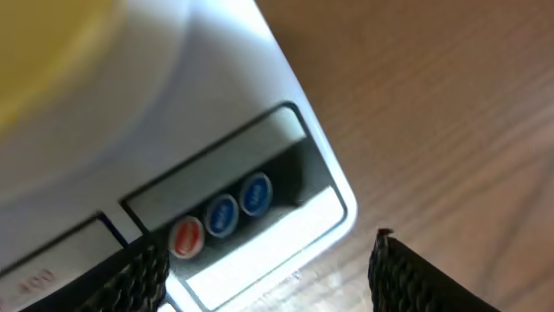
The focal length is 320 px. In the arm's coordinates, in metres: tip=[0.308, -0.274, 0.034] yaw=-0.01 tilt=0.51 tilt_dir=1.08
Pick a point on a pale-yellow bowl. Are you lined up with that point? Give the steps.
Pale-yellow bowl: at (36, 9)
Going straight down, the gripper lands at: (253, 232)
Gap right in the image: about -0.060 m
Gap up in the image: about 0.065 m
Image right, in the arm's axes = (cos(yaw), sin(yaw)) = (cos(-0.01), sin(-0.01)) = (1.000, -0.010)
Image up, in the arm's axes = (-sin(yaw), cos(yaw)) = (0.010, 1.000)
Move = gap right * image right + gap up * image up = -0.060 * (1.000, -0.010) + 0.065 * (0.010, 1.000) = (-0.059, 0.066) m
Goal = tip + move = (0.308, -0.274) + (-0.059, 0.066) = (0.249, -0.208) m
Distance to move = sqrt((-0.059)^2 + 0.066^2) = 0.089 m
Lined up (within 0.02 m)? 0.089 >= 0.02, so no
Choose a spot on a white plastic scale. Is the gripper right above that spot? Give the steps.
White plastic scale: at (143, 147)
Going straight down, the gripper lands at: (253, 232)
Gap right in the image: about -0.037 m
Gap up in the image: about 0.032 m
Image right, in the arm's axes = (cos(yaw), sin(yaw)) = (cos(-0.01), sin(-0.01)) = (1.000, -0.010)
Image up, in the arm's axes = (-sin(yaw), cos(yaw)) = (0.010, 1.000)
Move = gap right * image right + gap up * image up = -0.037 * (1.000, -0.010) + 0.032 * (0.010, 1.000) = (-0.037, 0.032) m
Goal = tip + move = (0.308, -0.274) + (-0.037, 0.032) = (0.271, -0.242) m
Distance to move = sqrt((-0.037)^2 + 0.032^2) = 0.049 m
Lined up (within 0.02 m)? 0.049 >= 0.02, so no
